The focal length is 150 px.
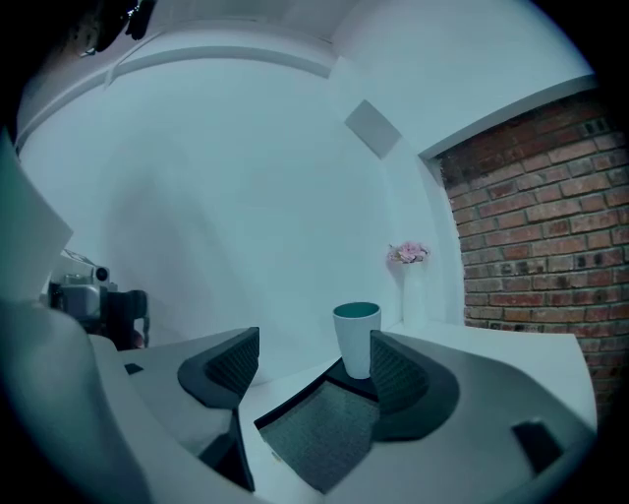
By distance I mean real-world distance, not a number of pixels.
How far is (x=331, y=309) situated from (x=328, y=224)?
0.768 feet

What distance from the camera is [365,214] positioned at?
472mm

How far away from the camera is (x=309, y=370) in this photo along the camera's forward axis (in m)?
0.343

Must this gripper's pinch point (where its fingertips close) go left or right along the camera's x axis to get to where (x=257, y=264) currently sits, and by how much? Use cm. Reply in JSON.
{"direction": "left", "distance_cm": 12.3}

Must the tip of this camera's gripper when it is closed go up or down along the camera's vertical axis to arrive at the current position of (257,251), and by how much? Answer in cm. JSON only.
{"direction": "up", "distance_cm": 5.7}

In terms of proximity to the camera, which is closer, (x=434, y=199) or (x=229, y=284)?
(x=229, y=284)

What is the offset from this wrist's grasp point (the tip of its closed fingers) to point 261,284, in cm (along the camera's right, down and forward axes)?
(-11.3, 1.9, 21.7)

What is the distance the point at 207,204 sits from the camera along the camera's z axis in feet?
0.941

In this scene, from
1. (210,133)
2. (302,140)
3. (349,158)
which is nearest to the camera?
(210,133)

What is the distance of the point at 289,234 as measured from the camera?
1.184ft

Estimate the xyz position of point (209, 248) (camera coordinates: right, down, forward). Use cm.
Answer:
(-22.7, -1.0, 28.3)

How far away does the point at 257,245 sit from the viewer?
0.328 meters

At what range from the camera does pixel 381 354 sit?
2.68 inches

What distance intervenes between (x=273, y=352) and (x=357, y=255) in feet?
1.155

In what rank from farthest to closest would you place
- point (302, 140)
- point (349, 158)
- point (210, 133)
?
point (349, 158)
point (302, 140)
point (210, 133)

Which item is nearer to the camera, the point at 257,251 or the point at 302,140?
the point at 257,251

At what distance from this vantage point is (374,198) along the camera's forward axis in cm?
50.4

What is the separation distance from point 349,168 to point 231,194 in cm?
38.6

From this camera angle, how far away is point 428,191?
419 millimetres

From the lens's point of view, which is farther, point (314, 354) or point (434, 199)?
point (434, 199)

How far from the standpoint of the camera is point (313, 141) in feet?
1.380

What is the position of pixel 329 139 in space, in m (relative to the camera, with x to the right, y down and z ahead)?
(0.054, -0.405, 0.451)

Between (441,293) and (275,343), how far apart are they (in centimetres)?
52.7

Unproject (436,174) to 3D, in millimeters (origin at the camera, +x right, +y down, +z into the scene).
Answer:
(502, -323, 465)

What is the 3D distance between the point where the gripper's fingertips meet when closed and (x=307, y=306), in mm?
268

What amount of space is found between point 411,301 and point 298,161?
0.561 meters

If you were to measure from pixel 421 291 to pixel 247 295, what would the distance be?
50.0cm
